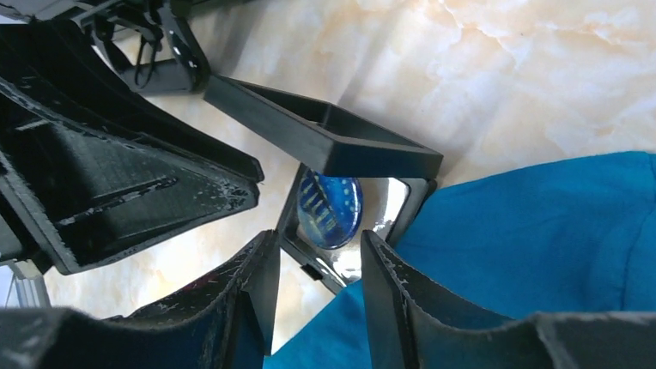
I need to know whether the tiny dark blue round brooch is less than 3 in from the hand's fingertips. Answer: yes
